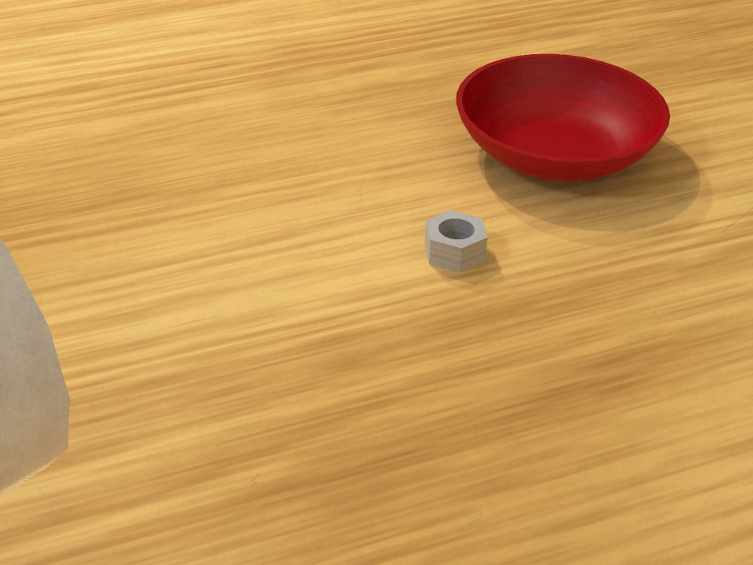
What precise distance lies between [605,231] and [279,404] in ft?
0.625

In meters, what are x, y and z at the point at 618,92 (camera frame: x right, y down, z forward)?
(0.125, -0.098, 0.700)

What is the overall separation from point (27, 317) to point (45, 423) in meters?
0.027

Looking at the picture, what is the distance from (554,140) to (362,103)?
0.105 metres

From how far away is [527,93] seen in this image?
709 mm

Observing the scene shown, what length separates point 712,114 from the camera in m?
0.720

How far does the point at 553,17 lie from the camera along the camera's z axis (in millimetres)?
806

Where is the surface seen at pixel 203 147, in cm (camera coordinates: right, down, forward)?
(-8.7, -6.8, 68.0)

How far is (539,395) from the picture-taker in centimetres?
54.0

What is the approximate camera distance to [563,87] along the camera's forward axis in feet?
2.331

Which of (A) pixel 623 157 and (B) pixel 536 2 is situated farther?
(B) pixel 536 2

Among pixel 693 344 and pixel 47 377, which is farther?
pixel 693 344

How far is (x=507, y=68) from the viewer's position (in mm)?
704

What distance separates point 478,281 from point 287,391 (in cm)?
11.0

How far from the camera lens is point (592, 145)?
68.5cm

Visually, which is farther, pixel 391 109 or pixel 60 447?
pixel 391 109

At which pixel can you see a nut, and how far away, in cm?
(455, 241), 59.9 cm

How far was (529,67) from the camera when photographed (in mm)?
708
